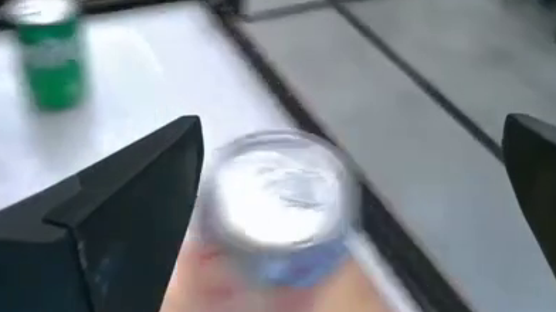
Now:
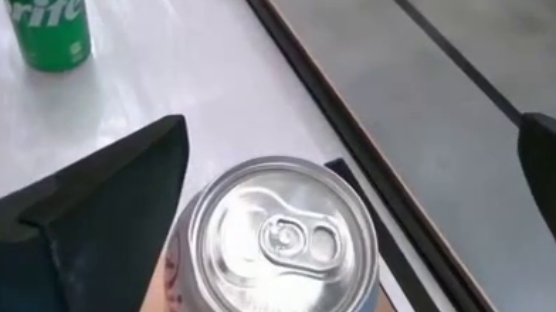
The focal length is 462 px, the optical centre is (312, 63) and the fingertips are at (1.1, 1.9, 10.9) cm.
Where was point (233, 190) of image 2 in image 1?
[245, 157]
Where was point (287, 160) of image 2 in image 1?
[288, 133]
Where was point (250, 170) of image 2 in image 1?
[258, 141]
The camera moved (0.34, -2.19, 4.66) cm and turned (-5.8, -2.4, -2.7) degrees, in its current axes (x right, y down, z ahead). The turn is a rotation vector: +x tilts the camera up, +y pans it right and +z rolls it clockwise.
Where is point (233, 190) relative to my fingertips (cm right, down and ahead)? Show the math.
Same point in image 1: (245, 157)
Lens distortion: small
Corrected for the turn = (245, 157) rotated by (5.8, 2.4, 2.7) degrees = (262, 106)
Disparity in y = 106 − 190 = -84 px
Pixels from centre = 106 − 63 = 43 px
Depth = (focal length × move down − pixels from centre × move ahead) ÷ disparity = (462 × (-2.19) − 43 × 4.66) ÷ (-84) = (-1011.78 − 200.38) ÷ (-84) = -1212.16 ÷ (-84) = 14.4 cm
Right of the camera = (x − centre x) × depth ÷ focal length = (233 − 312) × 14.4 ÷ 462 = -2.5 cm
Down from the camera = (y − centre y) × depth ÷ focal length = (190 − 63) × 14.4 ÷ 462 = 4.0 cm
Offset = (right, down, depth) − fingertips = (-2.5, 4.0, 14.4) − (1.1, 1.9, 10.9) = (-3.6, 2.1, 3.5) cm
Between the fingers? no
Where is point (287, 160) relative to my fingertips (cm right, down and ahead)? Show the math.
Same point in image 1: (288, 133)
Lens distortion: small
Corrected for the turn = (288, 133) rotated by (5.8, 2.4, 2.7) degrees = (305, 85)
Disparity in y = 85 − 160 = -75 px
Pixels from centre = 85 − 63 = 22 px
Depth = (focal length × move down − pixels from centre × move ahead) ÷ disparity = (462 × (-2.19) − 22 × 4.66) ÷ (-75) = (-1011.78 − 102.52) ÷ (-75) = -1114.3 ÷ (-75) = 14.9 cm
Right of the camera = (x − centre x) × depth ÷ focal length = (287 − 312) × 14.9 ÷ 462 = -0.8 cm
Down from the camera = (y − centre y) × depth ÷ focal length = (160 − 63) × 14.9 ÷ 462 = 3.1 cm
Offset = (right, down, depth) − fingertips = (-0.8, 3.1, 14.9) − (1.1, 1.9, 10.9) = (-1.9, 1.2, 4.0) cm
Between the fingers? no
